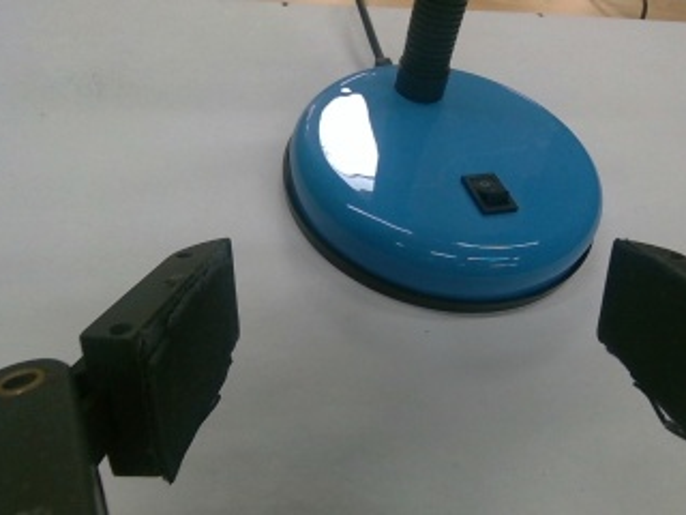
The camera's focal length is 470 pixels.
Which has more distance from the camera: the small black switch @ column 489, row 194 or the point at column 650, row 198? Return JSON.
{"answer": "point at column 650, row 198"}

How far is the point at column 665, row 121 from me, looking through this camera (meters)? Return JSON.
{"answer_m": 0.276}

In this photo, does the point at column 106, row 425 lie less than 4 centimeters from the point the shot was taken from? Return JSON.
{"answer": false}

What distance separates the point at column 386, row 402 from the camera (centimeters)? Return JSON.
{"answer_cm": 15.1}

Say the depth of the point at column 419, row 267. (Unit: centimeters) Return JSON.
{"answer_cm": 16.6}

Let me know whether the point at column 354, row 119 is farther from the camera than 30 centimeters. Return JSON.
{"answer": false}

